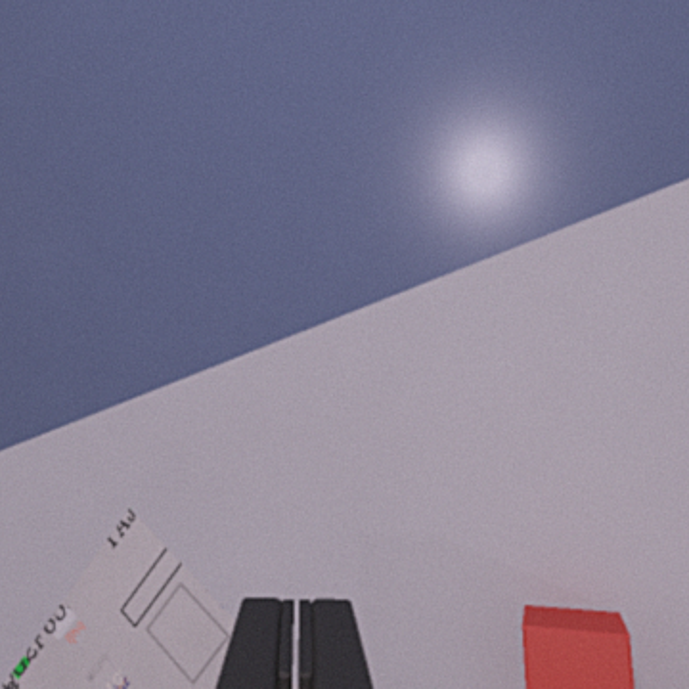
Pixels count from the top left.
Estimate how much forward motion is left before the fingertips draw level with the block.
Answer: Something like 75 millimeters.
Gripper needs to go left or right to reach the block?
Answer: I'd say right.
Sideways adjustment for pixel column 370, row 368?
Answer: Approximately 31 millimeters to the right.
What tool-frame translation puts the tip on pixel column 69, row 680?
Answer: It needs 115 millimeters to the left, 149 millimeters down and 162 millimeters forward.
